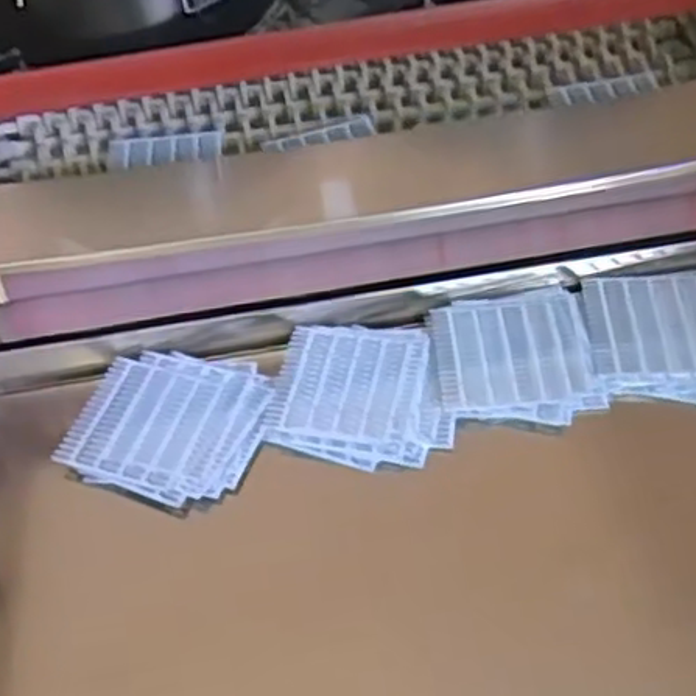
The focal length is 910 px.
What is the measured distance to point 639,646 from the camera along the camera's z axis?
87.2 cm

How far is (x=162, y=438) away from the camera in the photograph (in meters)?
0.727

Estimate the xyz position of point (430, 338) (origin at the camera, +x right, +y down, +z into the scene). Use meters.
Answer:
(0.070, -0.005, 0.771)

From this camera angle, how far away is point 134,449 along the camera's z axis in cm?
72.1

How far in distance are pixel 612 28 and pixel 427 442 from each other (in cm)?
50.6

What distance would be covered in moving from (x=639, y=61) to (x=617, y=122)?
0.101m

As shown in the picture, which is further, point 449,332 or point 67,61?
point 67,61

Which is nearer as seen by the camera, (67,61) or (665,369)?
(665,369)

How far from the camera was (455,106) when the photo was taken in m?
0.893

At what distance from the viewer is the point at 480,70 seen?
930mm

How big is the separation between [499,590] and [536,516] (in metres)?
0.092

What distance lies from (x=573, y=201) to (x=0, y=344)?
48.4cm

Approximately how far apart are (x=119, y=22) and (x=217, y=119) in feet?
0.385

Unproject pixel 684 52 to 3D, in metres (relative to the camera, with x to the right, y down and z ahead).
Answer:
(0.332, -0.286, 0.935)

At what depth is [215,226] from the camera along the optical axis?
0.957 metres

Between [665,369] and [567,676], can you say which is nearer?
[665,369]

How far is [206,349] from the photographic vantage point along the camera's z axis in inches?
31.24

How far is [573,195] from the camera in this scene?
76.3 cm

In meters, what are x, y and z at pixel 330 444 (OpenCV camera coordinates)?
(-0.013, 0.078, 0.715)

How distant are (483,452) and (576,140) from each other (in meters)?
0.335

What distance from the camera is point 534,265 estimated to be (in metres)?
0.802
